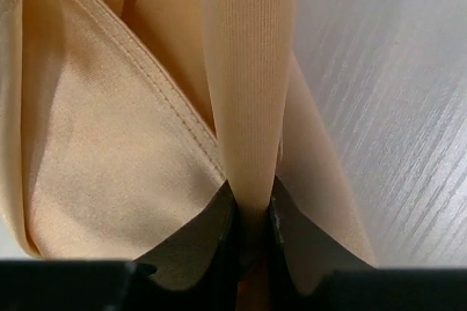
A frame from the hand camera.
**Question:** On which side, left or right, of the fingers is the cloth at (122, 81)? Tell me briefly.
**Answer:** From what I can see, left.

**Question:** how far do the fingers have to go forward to get to the cloth at (122, 81)
Give it in millimetres. A rough figure will do. Tell me briefly.
**Answer:** Approximately 23 mm.

